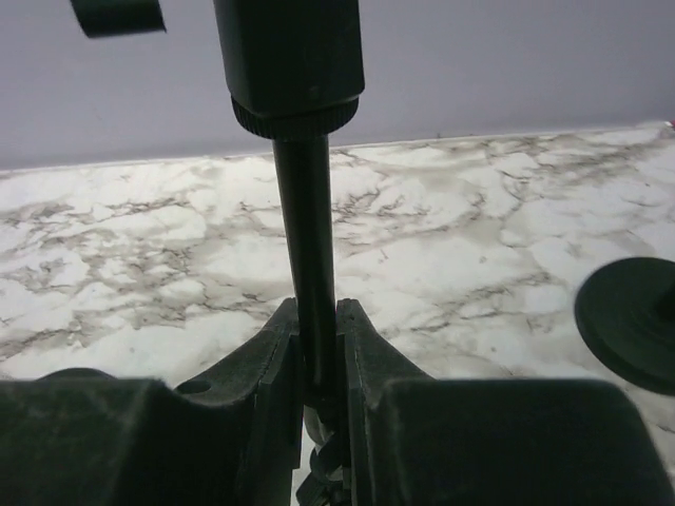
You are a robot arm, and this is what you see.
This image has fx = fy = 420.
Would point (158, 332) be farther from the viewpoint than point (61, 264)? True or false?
False
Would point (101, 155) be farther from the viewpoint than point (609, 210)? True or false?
True
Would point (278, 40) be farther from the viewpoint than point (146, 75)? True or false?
False
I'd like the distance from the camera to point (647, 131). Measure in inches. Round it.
17 in
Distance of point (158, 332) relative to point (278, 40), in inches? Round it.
14 in
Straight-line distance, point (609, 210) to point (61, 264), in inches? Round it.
21 in
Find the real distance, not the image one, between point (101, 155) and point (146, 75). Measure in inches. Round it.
6 in
